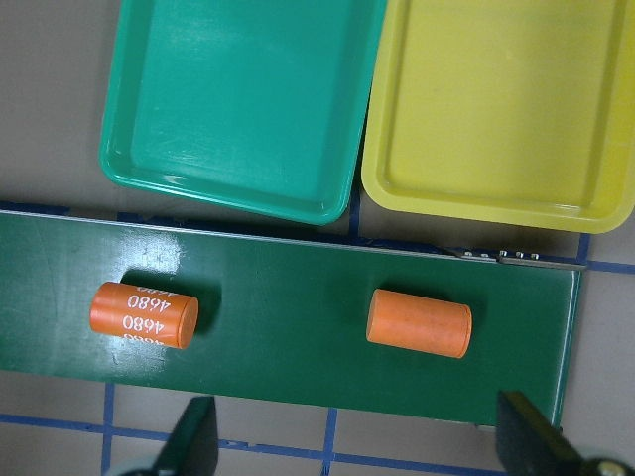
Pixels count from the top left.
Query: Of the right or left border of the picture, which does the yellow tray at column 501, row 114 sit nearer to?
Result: right
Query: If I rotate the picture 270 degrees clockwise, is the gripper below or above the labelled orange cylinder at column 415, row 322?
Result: below
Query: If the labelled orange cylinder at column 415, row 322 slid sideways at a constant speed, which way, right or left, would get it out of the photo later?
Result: left
